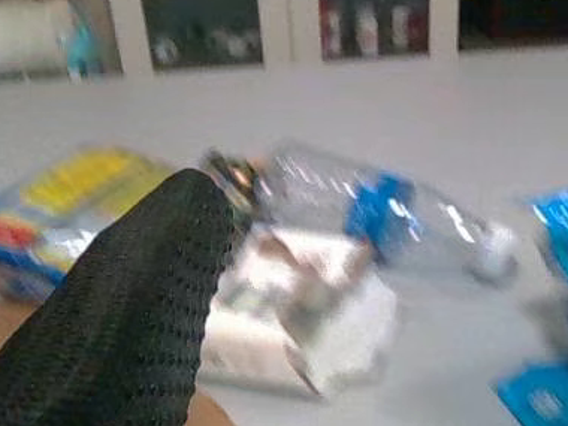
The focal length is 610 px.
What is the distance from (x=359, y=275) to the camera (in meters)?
0.329

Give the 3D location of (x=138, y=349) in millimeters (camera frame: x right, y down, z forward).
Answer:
(-16, 15, 71)

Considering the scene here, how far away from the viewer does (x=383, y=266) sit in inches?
13.66

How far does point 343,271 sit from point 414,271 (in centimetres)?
4.6

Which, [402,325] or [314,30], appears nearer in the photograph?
[402,325]

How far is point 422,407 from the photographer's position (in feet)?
0.840

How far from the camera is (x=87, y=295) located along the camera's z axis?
0.227 ft

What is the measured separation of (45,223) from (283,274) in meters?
0.137

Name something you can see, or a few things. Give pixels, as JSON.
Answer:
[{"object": "clear plastic bottle", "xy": [384, 218]}]

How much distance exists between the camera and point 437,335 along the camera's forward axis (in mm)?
294

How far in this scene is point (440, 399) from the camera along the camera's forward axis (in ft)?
0.849

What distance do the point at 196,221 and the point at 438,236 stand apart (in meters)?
0.260

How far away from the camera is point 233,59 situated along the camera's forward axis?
4.173ft

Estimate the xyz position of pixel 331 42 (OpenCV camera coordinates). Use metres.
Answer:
(0.102, -0.368, 1.280)

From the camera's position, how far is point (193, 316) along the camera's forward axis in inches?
3.52

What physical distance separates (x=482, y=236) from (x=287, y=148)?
0.128 metres

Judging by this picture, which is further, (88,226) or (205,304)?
(88,226)

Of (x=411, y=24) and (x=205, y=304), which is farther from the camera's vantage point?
(x=411, y=24)
